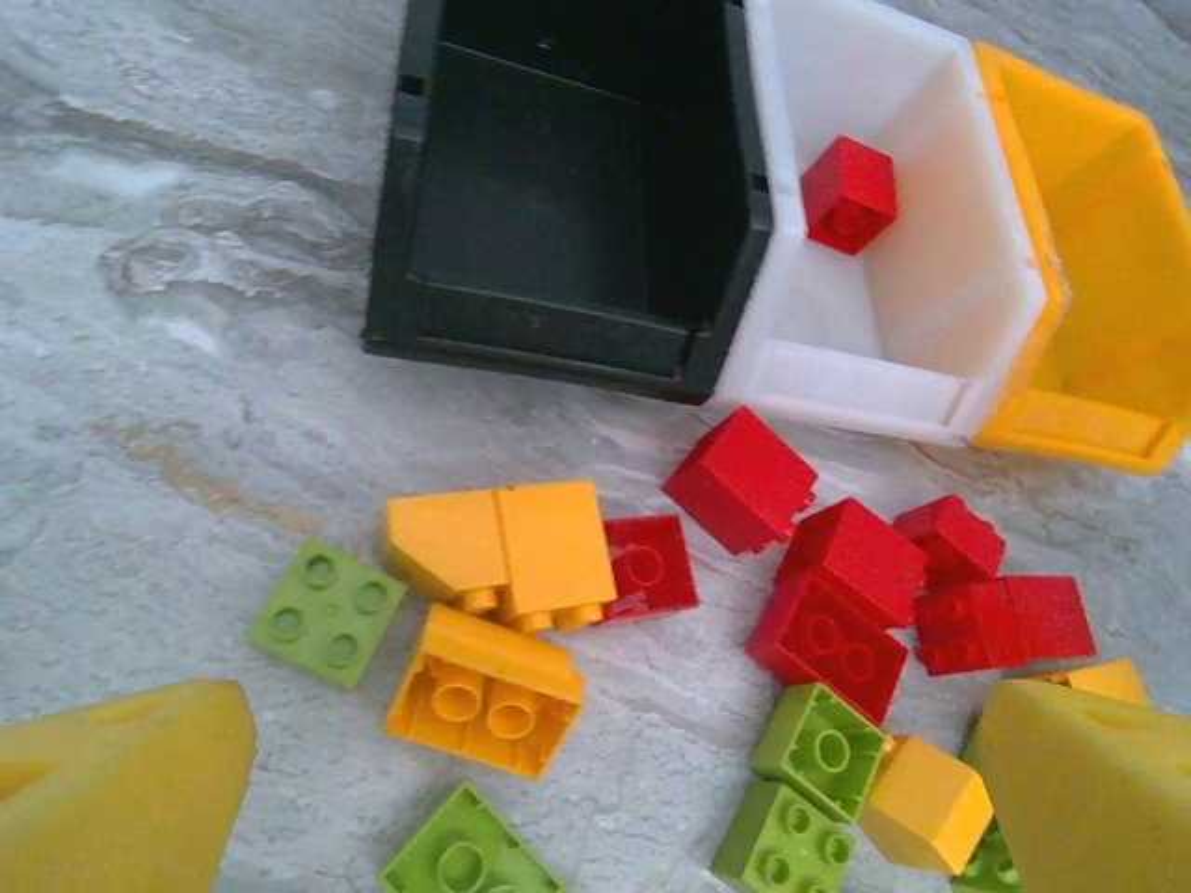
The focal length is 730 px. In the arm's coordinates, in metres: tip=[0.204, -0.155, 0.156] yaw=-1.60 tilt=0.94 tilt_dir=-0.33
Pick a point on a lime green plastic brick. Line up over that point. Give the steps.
Lime green plastic brick: pixel (332, 605)
Going straight down, the gripper lands at: (429, 758)
Error right in the picture ≈ -0.034 m
Error up in the picture ≈ 0.038 m
Picture right, in the arm's axes = (cos(yaw), sin(yaw)) = (cos(-1.60), sin(-1.60)) = (-0.029, -1.000)
Picture up, in the arm's axes = (-sin(yaw), cos(yaw)) = (1.000, -0.029)
Move = error right * picture right + error up * picture up = -0.034 * (-0.029, -1.000) + 0.038 * (1.000, -0.029) = (0.039, 0.033) m
Target = tip + move = (0.204, -0.155) + (0.039, 0.033) = (0.243, -0.122) m
Length of the move = sqrt(0.039^2 + 0.033^2) = 0.051 m
Already lined up (within 0.02 m)? 0.051 >= 0.02, so no
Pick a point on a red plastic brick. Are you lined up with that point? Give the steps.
Red plastic brick: pixel (741, 482)
Going straight down, the gripper lands at: (429, 758)
Error right in the picture ≈ 0.091 m
Error up in the picture ≈ 0.089 m
Picture right, in the arm's axes = (cos(yaw), sin(yaw)) = (cos(-1.60), sin(-1.60)) = (-0.029, -1.000)
Picture up, in the arm's axes = (-sin(yaw), cos(yaw)) = (1.000, -0.029)
Move = error right * picture right + error up * picture up = 0.091 * (-0.029, -1.000) + 0.089 * (1.000, -0.029) = (0.086, -0.094) m
Target = tip + move = (0.204, -0.155) + (0.086, -0.094) = (0.290, -0.249) m
Length of the move = sqrt(0.086^2 + (-0.094)^2) = 0.127 m
Lined up (within 0.02 m)? 0.127 >= 0.02, so no
